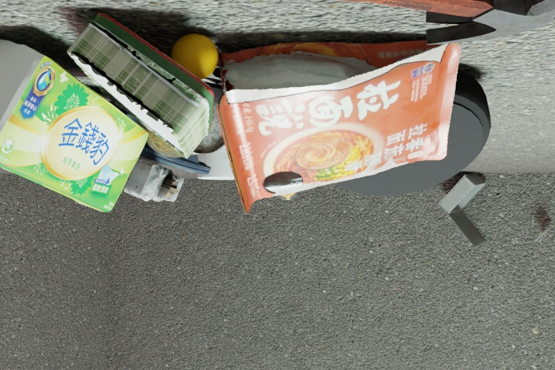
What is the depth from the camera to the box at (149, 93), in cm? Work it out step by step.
Edges: (78, 36), (205, 137)
Real span across the line of sight ≈ 15.0 cm
Span in pixels = √((205 - 78)² + (137 - 36)²) = 162 px
Focal length ≈ 600 px
Depth = focal length · real span / span in pixels = 600 · 15.0 / 162 = 55.6 cm
